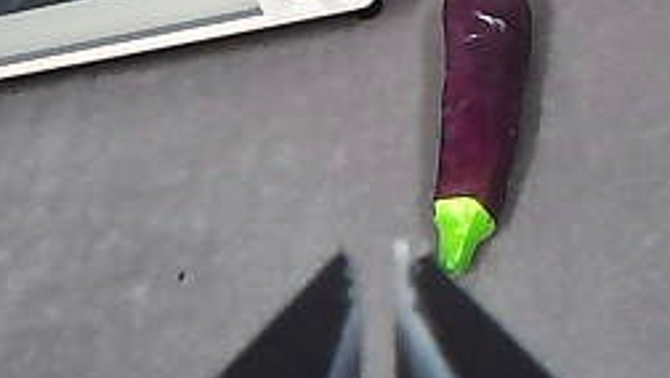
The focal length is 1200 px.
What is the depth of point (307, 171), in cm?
60.0
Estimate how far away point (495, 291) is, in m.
0.514
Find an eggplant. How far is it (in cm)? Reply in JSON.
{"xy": [485, 11], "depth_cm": 57.3}
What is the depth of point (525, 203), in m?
0.540
